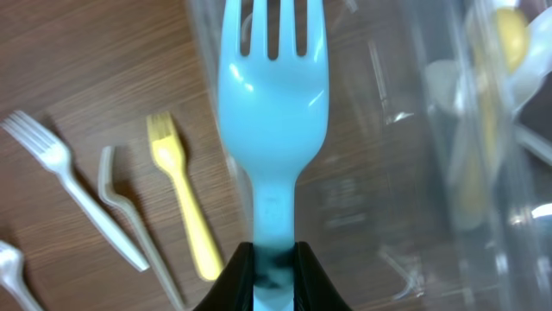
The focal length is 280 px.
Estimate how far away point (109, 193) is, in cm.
26.1
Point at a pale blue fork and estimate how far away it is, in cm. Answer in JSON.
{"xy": [263, 117], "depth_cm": 9.7}
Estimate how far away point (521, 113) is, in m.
0.237
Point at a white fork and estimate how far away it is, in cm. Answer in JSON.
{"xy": [45, 146], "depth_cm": 25.8}
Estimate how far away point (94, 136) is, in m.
0.257
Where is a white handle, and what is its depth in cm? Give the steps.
Location: (114, 234)
Endpoints: (61, 174), (145, 269)
Size in pixels = √((145 − 61)² + (269 − 174)²) = 127 px
Real size ≈ 11.9 cm
Depth = focal length × real size ÷ size in pixels = 280 × 11.9 ÷ 127 = 26.2 cm
